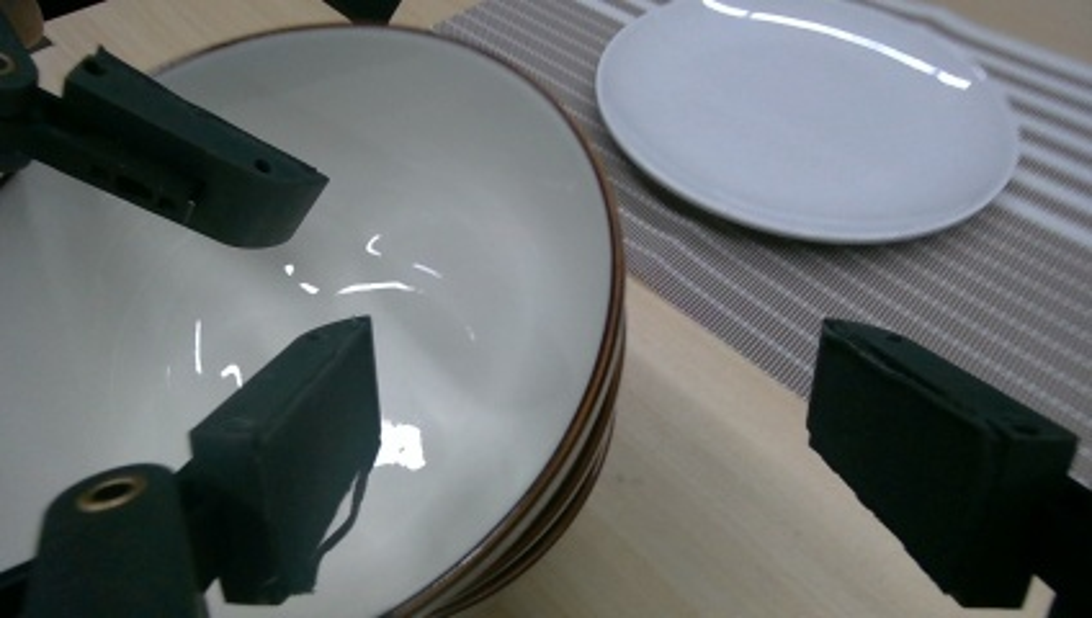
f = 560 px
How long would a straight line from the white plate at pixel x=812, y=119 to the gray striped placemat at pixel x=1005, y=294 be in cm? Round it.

12 cm.

